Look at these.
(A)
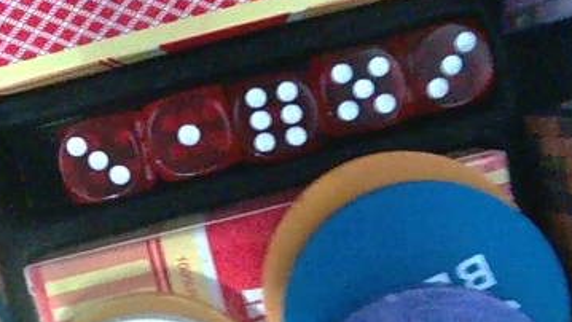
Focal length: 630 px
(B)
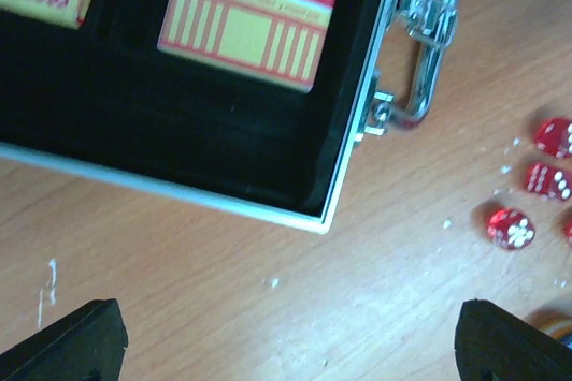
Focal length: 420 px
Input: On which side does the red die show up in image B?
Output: right
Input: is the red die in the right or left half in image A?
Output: left
